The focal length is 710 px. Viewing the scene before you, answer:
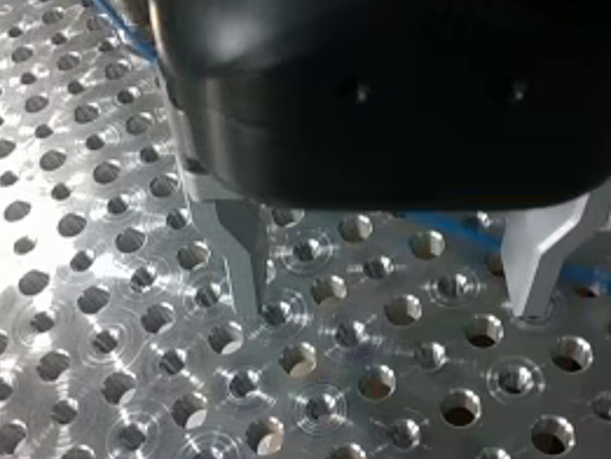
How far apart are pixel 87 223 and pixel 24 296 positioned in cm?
2.7

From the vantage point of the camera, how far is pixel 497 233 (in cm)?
18.2

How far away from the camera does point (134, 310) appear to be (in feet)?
0.624

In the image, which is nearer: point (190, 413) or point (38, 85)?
point (190, 413)

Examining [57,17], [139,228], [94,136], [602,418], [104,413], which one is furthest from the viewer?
[57,17]

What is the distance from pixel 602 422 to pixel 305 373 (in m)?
0.069

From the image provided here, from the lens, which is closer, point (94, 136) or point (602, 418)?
point (602, 418)

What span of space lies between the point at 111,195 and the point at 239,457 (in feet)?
0.304

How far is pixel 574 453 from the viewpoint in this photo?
0.148 metres

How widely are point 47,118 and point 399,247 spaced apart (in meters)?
0.128

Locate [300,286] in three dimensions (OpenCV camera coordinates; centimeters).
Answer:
(-0.1, 1.5, 18.5)

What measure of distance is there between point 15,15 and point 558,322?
0.738 feet

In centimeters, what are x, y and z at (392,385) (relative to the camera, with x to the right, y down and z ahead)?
(2.0, 3.7, 16.5)

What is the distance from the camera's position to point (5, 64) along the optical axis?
0.852ft

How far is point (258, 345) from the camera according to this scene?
17.7cm

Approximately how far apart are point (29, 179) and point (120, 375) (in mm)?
79

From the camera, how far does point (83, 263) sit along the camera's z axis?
0.203 metres

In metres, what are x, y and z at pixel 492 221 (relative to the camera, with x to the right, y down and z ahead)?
(0.049, -0.002, 0.184)

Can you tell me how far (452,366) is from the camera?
164mm

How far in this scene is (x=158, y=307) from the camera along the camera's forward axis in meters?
0.190

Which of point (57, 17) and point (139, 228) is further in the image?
point (57, 17)

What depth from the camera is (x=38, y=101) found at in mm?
246

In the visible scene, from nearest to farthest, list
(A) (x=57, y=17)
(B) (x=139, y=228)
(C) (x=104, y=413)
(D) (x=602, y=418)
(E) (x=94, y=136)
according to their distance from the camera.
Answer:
(D) (x=602, y=418)
(C) (x=104, y=413)
(B) (x=139, y=228)
(E) (x=94, y=136)
(A) (x=57, y=17)
